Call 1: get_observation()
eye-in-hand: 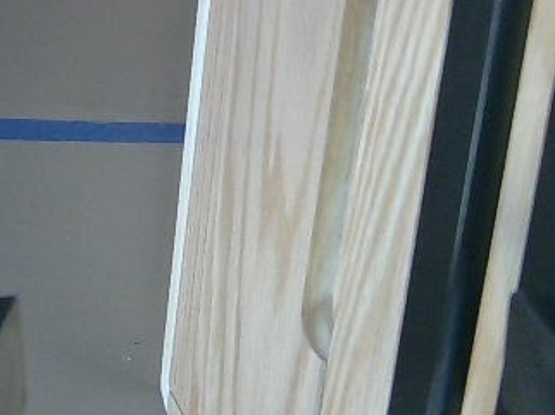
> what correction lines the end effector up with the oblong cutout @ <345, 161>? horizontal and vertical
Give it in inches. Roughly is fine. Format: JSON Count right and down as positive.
{"right_in": 1, "down_in": 0}
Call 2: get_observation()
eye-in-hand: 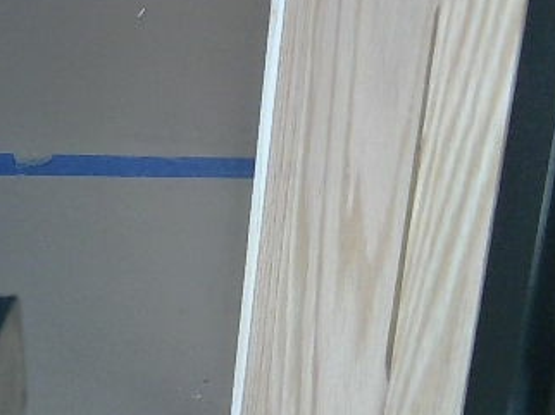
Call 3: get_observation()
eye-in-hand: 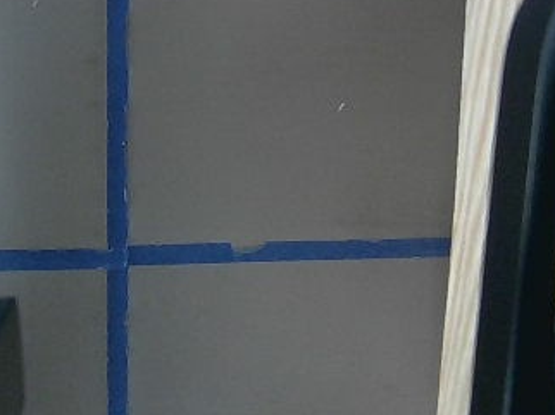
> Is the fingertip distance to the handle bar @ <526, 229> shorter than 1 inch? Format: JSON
{"value": false}
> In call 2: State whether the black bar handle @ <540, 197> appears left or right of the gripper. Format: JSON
{"value": "right"}
